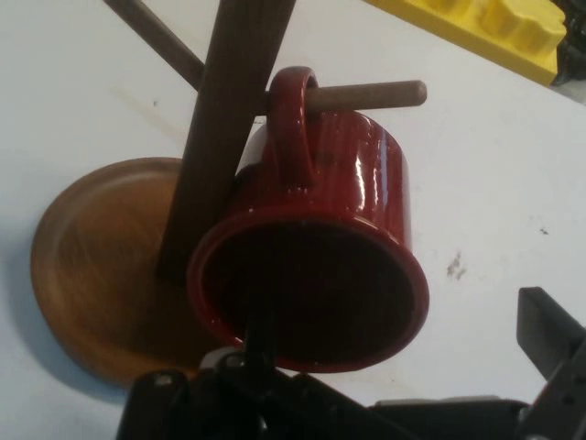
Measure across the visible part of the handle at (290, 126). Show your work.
Real span: about 4.6 cm
Edge pixels: (289, 186), (293, 67)
Apparent span = sqrt((293 - 289)^2 + (186 - 67)^2) = 119 px
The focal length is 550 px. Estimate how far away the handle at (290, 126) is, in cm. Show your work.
Distance = focal length * real span / apparent span = 550 * 4.6 / 119 = 21.3 cm
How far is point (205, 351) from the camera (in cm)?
27.2
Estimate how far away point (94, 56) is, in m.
0.408
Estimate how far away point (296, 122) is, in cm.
19.8
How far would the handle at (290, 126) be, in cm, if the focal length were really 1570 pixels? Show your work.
Distance = focal length * real span / apparent span = 1570 * 4.6 / 119 = 60.7 cm
